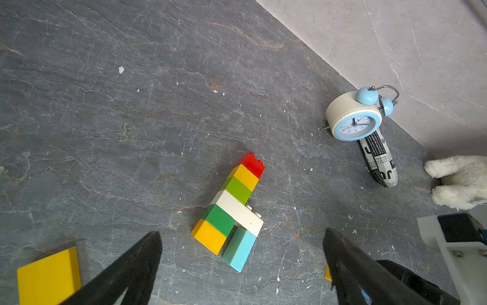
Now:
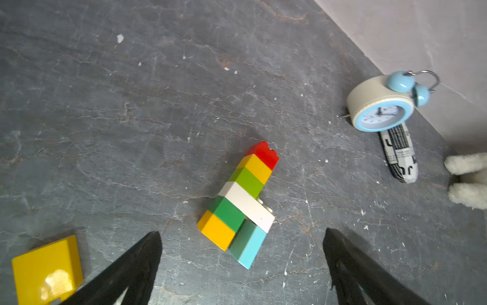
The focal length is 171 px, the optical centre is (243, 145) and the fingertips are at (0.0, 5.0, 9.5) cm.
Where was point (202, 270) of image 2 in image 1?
[196, 278]
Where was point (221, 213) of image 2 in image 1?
[212, 219]
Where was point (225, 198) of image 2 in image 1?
[216, 205]
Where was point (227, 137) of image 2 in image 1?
[217, 151]
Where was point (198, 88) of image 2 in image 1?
[190, 109]
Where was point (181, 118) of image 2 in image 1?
[175, 135]
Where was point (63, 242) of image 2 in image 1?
[65, 253]
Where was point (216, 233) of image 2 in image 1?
[208, 238]
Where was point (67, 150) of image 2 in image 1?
[71, 168]
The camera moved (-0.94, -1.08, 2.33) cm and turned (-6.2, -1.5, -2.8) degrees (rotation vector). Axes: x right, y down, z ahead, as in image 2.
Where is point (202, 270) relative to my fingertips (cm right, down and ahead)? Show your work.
Match in image 1: (196, 278)
Lens distortion: small
Corrected for the turn = (196, 278) rotated by (6.2, 1.5, 2.8) degrees = (198, 248)
Shift in y = 248 - 270 = -22 px
Pixels from centre = 248 - 145 = 103 px
Depth = (focal length * move down - pixels from centre * move ahead) / shift = (171 * (-1.08) - 103 * 2.33) / (-22) = (-184.68 - 239.99) / (-22) = -424.67 / (-22) = 19.3 cm
Right of the camera: about -4.6 cm
Down from the camera: about 13.2 cm
From the fingertips = (right, down, depth) - fingertips = (-4.6, 13.2, 19.3) - (0.0, 5.0, 9.5) = (-4.6, 8.2, 9.8) cm
If I closed now, would that point be between the fingertips? no
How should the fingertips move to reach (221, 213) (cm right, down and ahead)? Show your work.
Match in image 1: (212, 219)
Lens distortion: small
Corrected for the turn = (212, 219) rotated by (6.2, 1.5, 2.8) degrees = (215, 196)
Shift in y = 196 - 213 = -17 px
Pixels from centre = 196 - 145 = 51 px
Depth = (focal length * move down - pixels from centre * move ahead) / shift = (171 * (-1.08) - 51 * 2.33) / (-17) = (-184.68 - 118.83) / (-17) = -303.51 / (-17) = 17.9 cm
Right of the camera: about -2.3 cm
Down from the camera: about 6.6 cm
From the fingertips = (right, down, depth) - fingertips = (-2.3, 6.6, 17.9) - (0.0, 5.0, 9.5) = (-2.3, 1.6, 8.4) cm
If I closed now, would that point be between the fingertips? no
